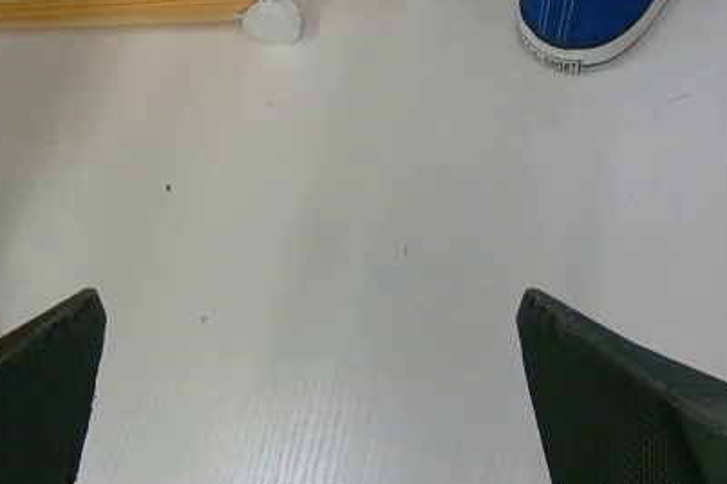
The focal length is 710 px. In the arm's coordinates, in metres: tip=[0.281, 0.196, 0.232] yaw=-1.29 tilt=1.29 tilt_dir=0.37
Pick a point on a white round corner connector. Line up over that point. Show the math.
White round corner connector: at (273, 22)
Where the gripper would land: (445, 425)
Gap right in the picture ~ -0.083 m
Gap up in the picture ~ 0.239 m
Picture right, in the arm's axes = (cos(yaw), sin(yaw)) = (cos(-1.29), sin(-1.29)) = (0.277, -0.961)
Picture up, in the arm's axes = (-sin(yaw), cos(yaw)) = (0.961, 0.277)
Move = gap right * picture right + gap up * picture up = -0.083 * (0.277, -0.961) + 0.239 * (0.961, 0.277) = (0.207, 0.146) m
Target = tip + move = (0.281, 0.196) + (0.207, 0.146) = (0.488, 0.342) m
Distance to move = sqrt(0.207**2 + 0.146**2) = 0.253 m
Already lined up (within 0.02 m)? 0.253 >= 0.02, so no
